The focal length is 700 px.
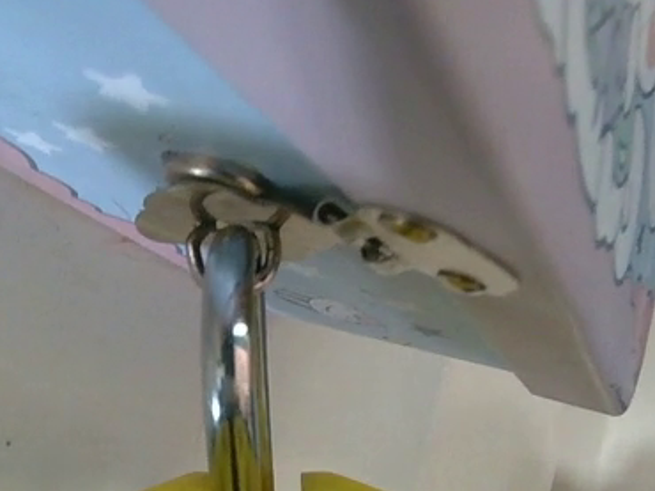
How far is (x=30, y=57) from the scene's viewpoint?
0.06 metres

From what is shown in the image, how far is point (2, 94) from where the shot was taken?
72 millimetres

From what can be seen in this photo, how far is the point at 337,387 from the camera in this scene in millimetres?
197

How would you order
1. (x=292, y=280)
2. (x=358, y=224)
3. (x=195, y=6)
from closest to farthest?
(x=195, y=6)
(x=358, y=224)
(x=292, y=280)

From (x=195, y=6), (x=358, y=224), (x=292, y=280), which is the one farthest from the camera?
(x=292, y=280)

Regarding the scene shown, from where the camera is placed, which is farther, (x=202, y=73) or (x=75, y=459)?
(x=75, y=459)

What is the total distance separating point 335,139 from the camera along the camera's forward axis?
2.52 inches

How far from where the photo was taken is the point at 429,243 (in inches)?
3.09

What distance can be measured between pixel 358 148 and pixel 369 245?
1.8 cm

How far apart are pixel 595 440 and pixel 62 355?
0.57 metres

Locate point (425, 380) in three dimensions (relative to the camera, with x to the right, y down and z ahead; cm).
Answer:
(3.5, 4.9, 26.0)

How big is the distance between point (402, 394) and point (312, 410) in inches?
2.46

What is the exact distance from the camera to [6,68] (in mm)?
65

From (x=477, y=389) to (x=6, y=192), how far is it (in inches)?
10.31

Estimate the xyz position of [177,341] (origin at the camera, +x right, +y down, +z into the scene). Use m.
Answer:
(-0.029, 0.019, 0.134)

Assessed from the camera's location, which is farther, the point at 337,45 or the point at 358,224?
the point at 358,224

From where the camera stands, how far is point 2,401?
0.10 meters

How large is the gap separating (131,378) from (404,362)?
0.428 feet

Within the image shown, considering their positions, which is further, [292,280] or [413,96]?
[292,280]

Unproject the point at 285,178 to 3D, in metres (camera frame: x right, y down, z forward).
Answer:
(-0.004, -0.007, 0.074)

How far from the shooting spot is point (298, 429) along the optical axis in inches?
7.14

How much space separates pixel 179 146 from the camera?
0.239 feet
